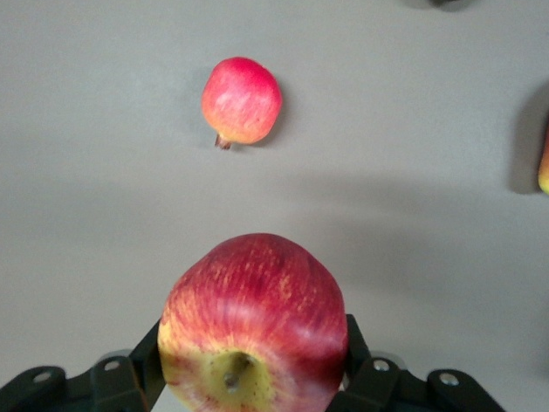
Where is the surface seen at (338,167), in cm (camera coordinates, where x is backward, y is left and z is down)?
(-37.3, -7.0, -4.3)

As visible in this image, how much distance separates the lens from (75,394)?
103mm

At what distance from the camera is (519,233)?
0.369 metres

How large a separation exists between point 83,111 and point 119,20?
10.7cm

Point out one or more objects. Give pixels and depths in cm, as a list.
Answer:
- pomegranate (242, 101): 30.3 cm
- apple (255, 325): 10.9 cm

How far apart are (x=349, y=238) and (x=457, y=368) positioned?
0.213 meters

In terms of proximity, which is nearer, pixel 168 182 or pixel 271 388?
pixel 271 388

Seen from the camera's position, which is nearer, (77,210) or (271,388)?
(271,388)

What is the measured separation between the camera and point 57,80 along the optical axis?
0.381m

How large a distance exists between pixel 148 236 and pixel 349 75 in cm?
29.3

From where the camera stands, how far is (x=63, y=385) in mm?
105

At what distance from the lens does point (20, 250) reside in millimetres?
424

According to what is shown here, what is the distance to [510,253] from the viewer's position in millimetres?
374

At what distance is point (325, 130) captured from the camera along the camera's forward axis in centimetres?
36.7

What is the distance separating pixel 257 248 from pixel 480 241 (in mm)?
342

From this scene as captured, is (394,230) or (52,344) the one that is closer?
(394,230)

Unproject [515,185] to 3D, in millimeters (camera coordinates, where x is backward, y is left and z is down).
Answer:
(-360, -261, -22)

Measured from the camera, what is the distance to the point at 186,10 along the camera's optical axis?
0.357m
